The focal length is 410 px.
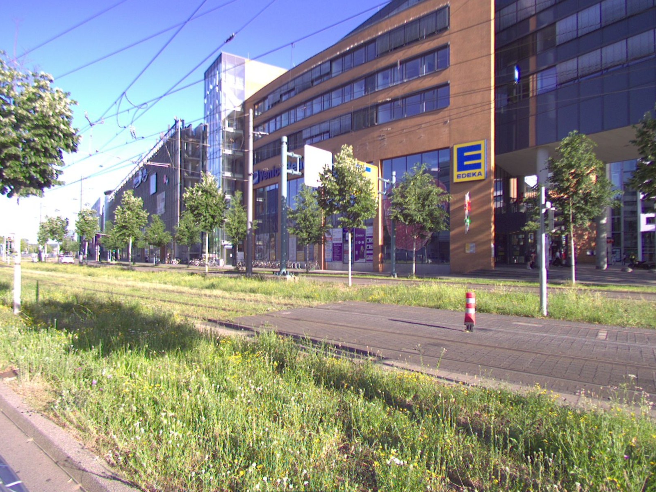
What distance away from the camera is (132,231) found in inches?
1260

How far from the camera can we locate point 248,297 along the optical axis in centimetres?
1585

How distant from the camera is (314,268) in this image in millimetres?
43367

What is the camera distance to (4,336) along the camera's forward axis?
641 cm

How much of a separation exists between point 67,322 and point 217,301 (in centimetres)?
638

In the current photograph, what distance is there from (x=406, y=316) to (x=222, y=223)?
57.5 feet

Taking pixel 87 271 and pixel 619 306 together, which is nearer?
pixel 619 306

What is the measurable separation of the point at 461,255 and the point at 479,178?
5992 millimetres

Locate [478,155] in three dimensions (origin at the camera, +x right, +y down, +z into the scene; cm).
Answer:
(1173, -690, 3271)

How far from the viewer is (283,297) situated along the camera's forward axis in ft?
52.9

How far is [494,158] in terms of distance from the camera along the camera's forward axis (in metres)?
36.5

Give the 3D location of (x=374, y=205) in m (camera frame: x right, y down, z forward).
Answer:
(1.94, -1.69, 17.51)

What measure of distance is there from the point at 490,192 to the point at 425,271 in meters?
8.23

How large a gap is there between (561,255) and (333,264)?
21066 mm

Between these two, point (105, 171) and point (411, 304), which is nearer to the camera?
point (411, 304)

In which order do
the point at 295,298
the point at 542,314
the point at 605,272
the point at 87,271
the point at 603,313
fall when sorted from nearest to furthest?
1. the point at 603,313
2. the point at 542,314
3. the point at 295,298
4. the point at 605,272
5. the point at 87,271

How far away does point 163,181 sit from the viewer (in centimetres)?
7541

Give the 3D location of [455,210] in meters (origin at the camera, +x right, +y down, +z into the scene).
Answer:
(10.38, -2.84, 34.03)

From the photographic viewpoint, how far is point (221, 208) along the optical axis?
81.4 feet

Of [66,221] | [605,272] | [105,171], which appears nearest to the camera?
[105,171]

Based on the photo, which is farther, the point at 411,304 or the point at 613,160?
the point at 613,160

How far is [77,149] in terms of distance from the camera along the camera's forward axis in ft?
30.5

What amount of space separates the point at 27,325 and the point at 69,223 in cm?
4800
